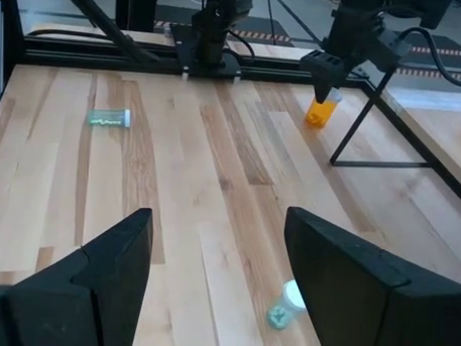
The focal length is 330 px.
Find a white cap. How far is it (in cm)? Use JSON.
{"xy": [290, 299], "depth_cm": 29.1}
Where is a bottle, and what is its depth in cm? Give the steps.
Location: (321, 110)
Edge pixels: (311, 124), (334, 88)
Size in the image = √((334 − 311)² + (124 − 88)²) = 43 px
Physical size ≈ 7.4 cm
Depth = focal length × physical size / size in the image = 330 × 7.4 / 43 = 56.8 cm
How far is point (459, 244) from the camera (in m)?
0.453
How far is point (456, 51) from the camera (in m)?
3.411
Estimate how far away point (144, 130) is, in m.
0.514
